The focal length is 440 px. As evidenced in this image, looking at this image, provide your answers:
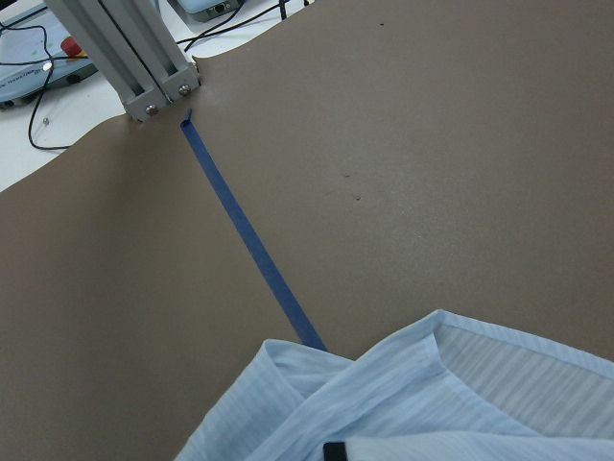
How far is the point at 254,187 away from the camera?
324mm

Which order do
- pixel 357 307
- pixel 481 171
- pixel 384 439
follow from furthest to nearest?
pixel 481 171 → pixel 357 307 → pixel 384 439

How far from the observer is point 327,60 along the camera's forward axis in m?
0.374

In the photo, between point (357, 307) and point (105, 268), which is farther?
point (105, 268)

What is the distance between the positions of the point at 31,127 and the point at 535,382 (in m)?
0.695

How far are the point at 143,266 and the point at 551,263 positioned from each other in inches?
10.20

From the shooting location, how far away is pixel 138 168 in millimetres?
367

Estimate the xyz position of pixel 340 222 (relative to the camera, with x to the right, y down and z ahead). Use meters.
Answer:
(0.021, -0.004, 0.290)

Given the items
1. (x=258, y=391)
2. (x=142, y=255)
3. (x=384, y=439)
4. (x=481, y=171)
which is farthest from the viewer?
(x=142, y=255)

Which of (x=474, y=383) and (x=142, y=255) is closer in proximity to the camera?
(x=474, y=383)

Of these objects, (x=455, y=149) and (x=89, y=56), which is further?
(x=89, y=56)

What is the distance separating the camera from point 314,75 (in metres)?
0.369

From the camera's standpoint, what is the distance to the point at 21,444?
269 mm

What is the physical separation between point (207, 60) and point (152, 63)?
6.7cm

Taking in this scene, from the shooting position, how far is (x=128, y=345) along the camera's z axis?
0.933 feet

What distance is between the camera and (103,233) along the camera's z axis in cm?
34.0

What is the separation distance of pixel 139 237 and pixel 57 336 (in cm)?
8.6

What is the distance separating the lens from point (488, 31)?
34.1cm

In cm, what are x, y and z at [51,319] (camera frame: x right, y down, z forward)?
(-18.1, 6.4, 31.2)

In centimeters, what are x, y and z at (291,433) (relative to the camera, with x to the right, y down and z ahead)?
(-0.8, 10.2, 22.2)

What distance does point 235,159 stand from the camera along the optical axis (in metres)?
0.343

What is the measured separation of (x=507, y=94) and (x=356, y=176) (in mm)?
119

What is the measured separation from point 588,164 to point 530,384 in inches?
5.44
